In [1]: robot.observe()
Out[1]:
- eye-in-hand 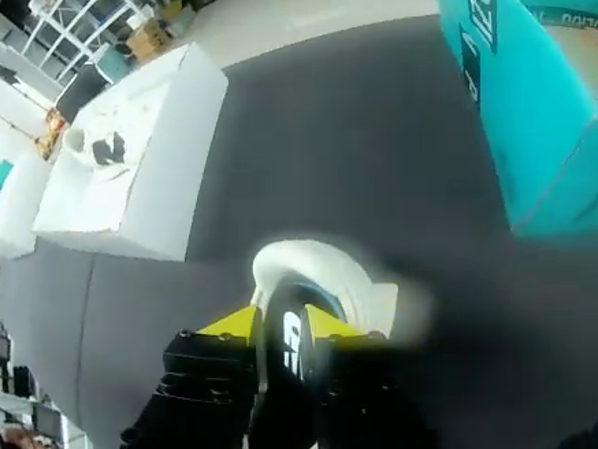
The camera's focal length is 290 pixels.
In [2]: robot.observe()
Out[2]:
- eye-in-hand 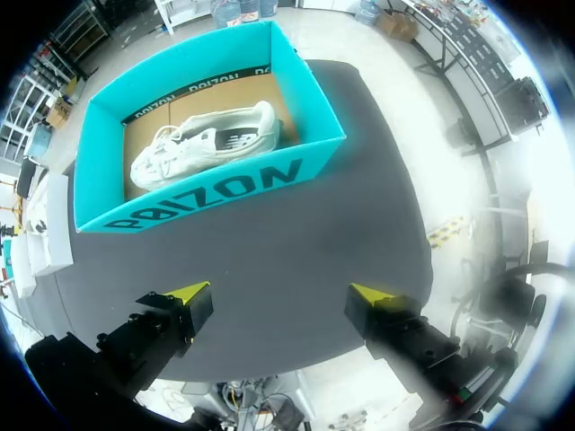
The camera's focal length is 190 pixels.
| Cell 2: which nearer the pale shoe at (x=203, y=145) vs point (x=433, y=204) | The pale shoe at (x=203, y=145) |
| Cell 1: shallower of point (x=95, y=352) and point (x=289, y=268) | Point (x=289, y=268) |
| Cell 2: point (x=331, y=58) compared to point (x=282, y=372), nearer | Point (x=282, y=372) |
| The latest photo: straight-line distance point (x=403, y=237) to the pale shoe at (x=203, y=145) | 16.1 inches |
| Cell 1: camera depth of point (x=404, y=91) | 11.0 inches |
